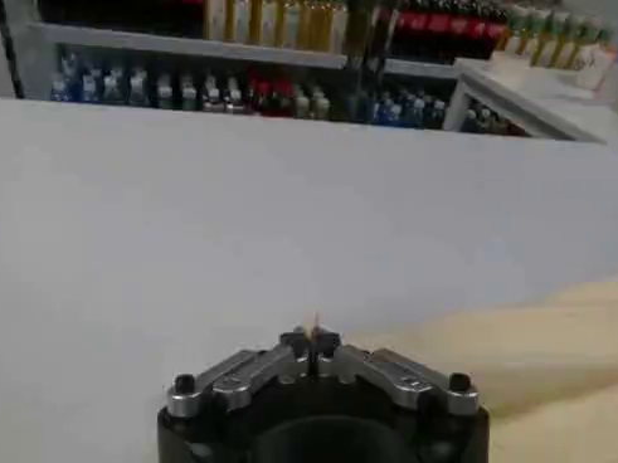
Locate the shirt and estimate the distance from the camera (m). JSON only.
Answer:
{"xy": [534, 346], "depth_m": 0.306}

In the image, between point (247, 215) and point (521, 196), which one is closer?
point (247, 215)

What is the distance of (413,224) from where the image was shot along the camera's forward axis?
42.0cm

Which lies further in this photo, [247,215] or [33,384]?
[247,215]

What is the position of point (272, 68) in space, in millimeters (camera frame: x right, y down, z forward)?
(-125, -549, 1400)

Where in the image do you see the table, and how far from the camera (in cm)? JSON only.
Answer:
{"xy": [132, 214], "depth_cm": 34.9}

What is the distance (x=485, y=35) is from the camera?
139.6cm

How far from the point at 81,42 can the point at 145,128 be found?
809 millimetres

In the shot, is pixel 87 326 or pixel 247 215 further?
pixel 247 215

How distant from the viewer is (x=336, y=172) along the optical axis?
0.484 m

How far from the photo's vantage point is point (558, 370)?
292 millimetres

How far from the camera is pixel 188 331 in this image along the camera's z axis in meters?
0.259

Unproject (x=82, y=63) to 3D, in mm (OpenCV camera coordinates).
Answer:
(-727, -539, 1289)

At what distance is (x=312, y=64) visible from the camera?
128.2 cm

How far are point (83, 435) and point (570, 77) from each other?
149.7 centimetres

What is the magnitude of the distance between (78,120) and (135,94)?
2.595 feet

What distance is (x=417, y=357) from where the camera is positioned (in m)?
0.277

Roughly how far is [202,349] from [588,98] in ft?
3.883

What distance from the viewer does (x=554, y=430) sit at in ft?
0.829
